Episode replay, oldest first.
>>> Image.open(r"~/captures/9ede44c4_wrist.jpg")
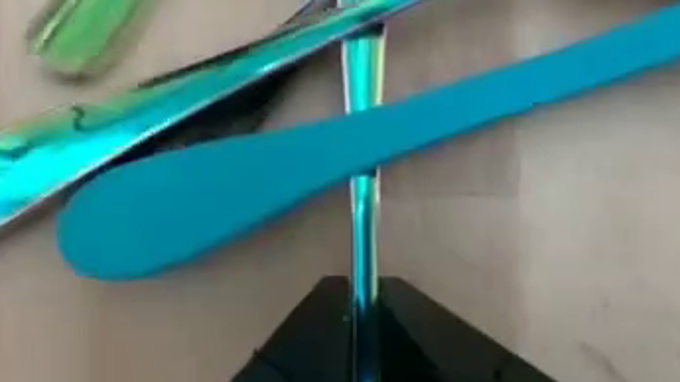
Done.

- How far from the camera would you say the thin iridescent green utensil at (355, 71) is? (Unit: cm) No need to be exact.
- 11 cm
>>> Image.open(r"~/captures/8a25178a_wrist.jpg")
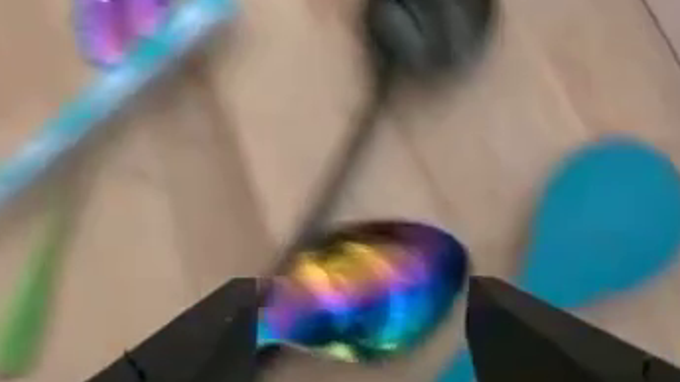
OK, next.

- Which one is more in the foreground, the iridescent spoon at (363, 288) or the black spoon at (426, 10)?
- the iridescent spoon
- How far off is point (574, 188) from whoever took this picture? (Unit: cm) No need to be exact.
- 19 cm
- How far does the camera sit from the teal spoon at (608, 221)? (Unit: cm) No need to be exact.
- 18 cm
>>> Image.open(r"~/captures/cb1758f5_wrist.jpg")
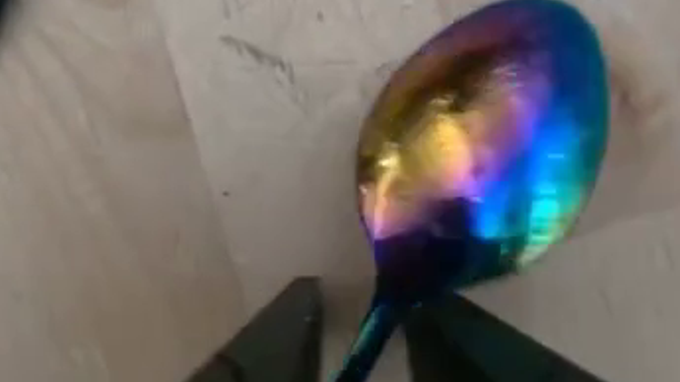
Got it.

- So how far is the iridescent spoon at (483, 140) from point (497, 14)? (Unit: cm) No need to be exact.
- 2 cm
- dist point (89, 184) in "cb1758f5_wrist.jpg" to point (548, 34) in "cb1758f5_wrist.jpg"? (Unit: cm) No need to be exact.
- 7 cm
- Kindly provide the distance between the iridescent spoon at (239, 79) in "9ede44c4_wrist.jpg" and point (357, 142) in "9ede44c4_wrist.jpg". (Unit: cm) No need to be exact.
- 2 cm
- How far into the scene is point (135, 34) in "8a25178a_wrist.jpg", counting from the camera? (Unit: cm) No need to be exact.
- 20 cm
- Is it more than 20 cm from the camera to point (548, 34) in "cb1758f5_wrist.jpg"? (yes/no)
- no
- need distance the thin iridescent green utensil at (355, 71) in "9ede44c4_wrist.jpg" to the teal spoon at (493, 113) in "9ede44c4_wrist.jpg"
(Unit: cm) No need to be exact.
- 2 cm
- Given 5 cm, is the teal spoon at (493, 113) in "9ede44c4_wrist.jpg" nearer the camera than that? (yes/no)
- no
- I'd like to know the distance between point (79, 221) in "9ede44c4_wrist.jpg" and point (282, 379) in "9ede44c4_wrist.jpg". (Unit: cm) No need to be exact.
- 5 cm
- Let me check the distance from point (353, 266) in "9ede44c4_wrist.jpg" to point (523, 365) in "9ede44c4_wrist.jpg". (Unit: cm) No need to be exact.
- 4 cm
